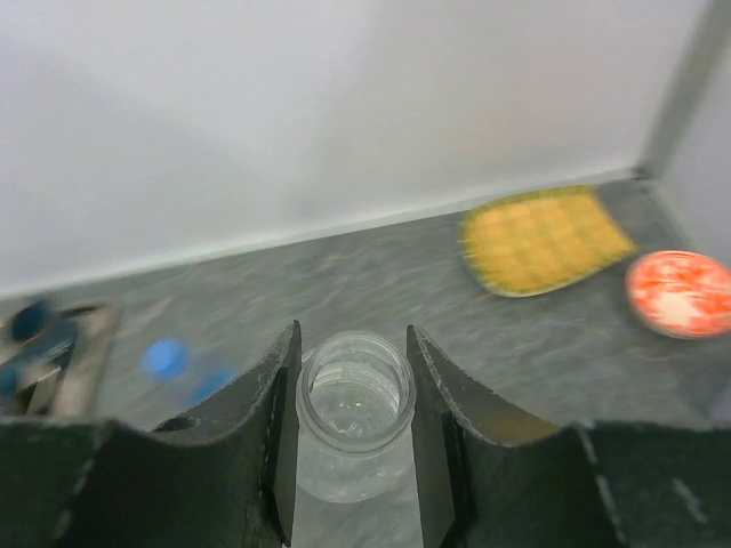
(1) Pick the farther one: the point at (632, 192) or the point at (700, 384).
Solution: the point at (632, 192)
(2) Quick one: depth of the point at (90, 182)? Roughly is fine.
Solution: 25 inches
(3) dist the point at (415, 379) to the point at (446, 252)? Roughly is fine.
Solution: 22 inches
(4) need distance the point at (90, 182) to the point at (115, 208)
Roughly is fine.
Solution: 2 inches
